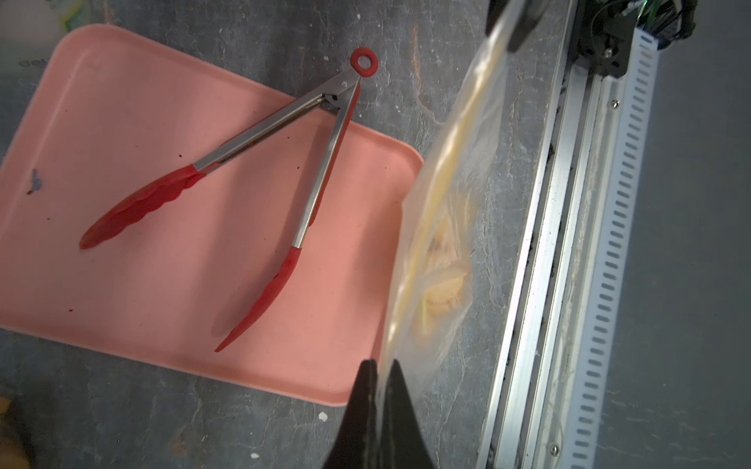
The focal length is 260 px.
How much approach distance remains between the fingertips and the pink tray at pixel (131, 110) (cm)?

16.7

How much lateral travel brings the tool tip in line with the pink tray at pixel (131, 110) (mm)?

left: 200

